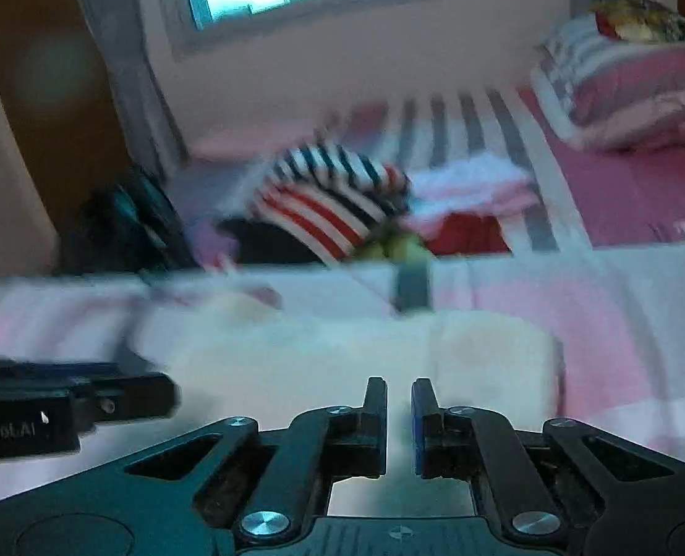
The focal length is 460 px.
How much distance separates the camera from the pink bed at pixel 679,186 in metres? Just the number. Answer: 0.78
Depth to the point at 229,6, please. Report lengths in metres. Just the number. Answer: 1.69
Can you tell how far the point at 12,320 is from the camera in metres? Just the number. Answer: 0.42
